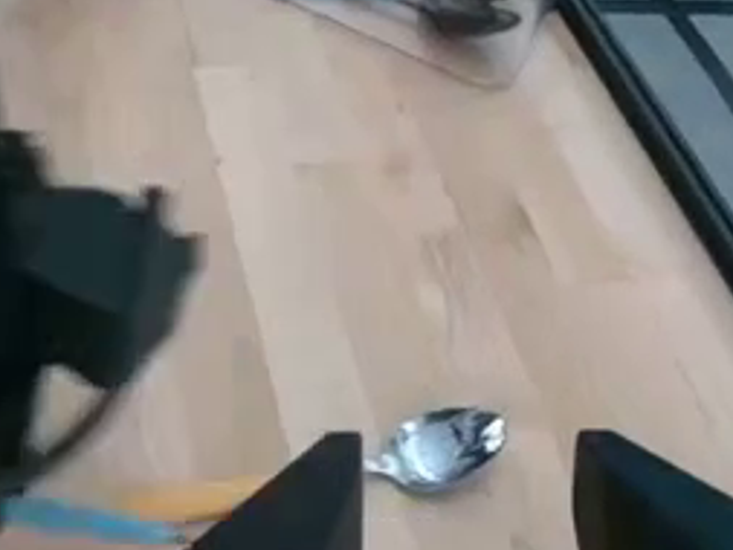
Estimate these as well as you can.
Input: Depth order question: does the point at (x=134, y=334) come after the orange handle at (x=189, y=499) going away from the camera?
Output: No.
Input: If you measured from the camera, would the point at (x=433, y=221) or the point at (x=299, y=441) be closer? Use a full sentence.
Output: From the camera's viewpoint, the closer of the point at (x=433, y=221) and the point at (x=299, y=441) is the point at (x=299, y=441).
Input: Where along the depth axis is the point at (x=398, y=27), counting from the camera in inches? Use a full sentence.
Output: In this image, the depth of the point at (x=398, y=27) is roughly 27.7 in.
Input: Compare the point at (x=296, y=99) with the point at (x=386, y=337): which one is closer to the camera? Use a full sentence.
Output: Of the point at (x=296, y=99) and the point at (x=386, y=337), the shallower in depth is the point at (x=386, y=337).
Input: What's the camera depth reading for the point at (x=609, y=325) in inches? Use a full sentence.
Output: In this image, the depth of the point at (x=609, y=325) is roughly 21.9 in.
Input: How far is it from the point at (x=386, y=337) over to the orange handle at (x=189, y=499) in inches? Use a full sentence.
Output: The point at (x=386, y=337) and the orange handle at (x=189, y=499) sit about 5.7 in from each other.
